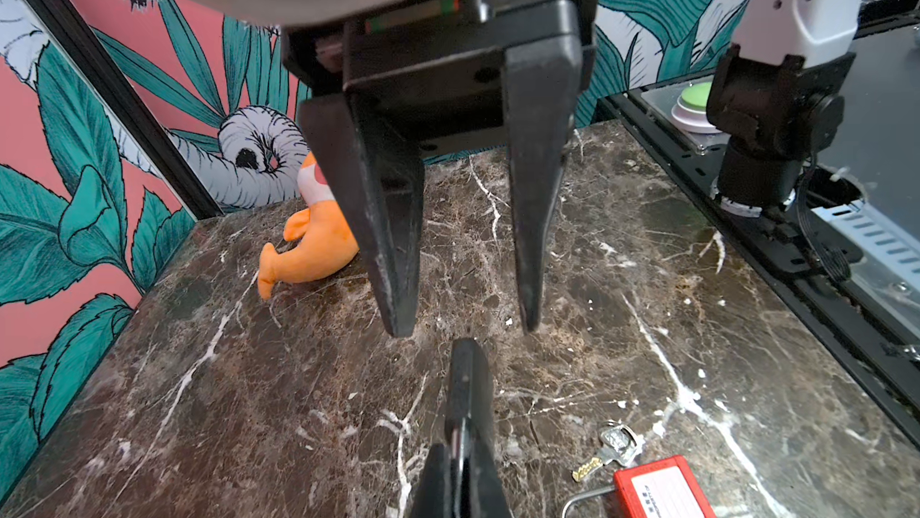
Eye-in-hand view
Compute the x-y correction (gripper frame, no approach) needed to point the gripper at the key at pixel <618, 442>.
Go 4.6 in to the right and 5.7 in down.

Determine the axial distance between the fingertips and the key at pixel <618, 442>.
About 4.6 in.

